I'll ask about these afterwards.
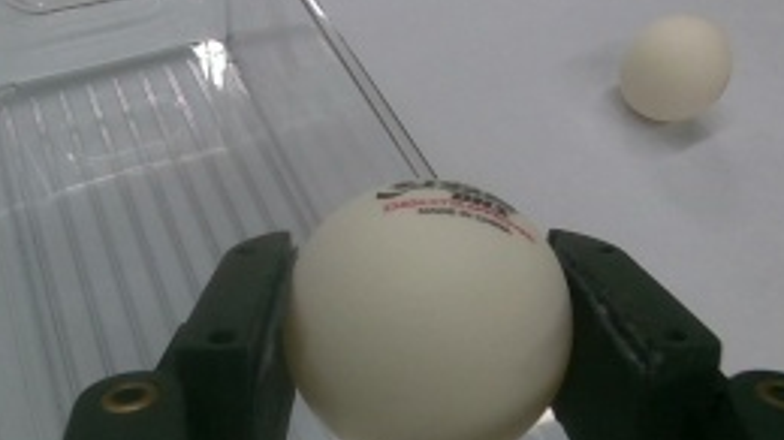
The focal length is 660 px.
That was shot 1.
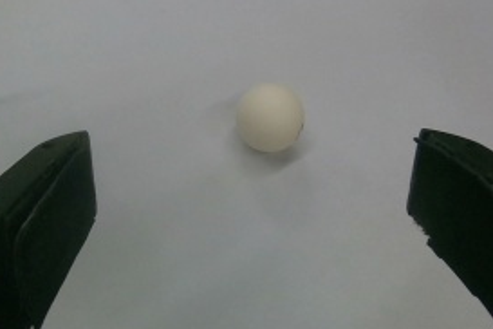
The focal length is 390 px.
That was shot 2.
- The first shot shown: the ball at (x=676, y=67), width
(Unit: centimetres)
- approx. 3.9 centimeters
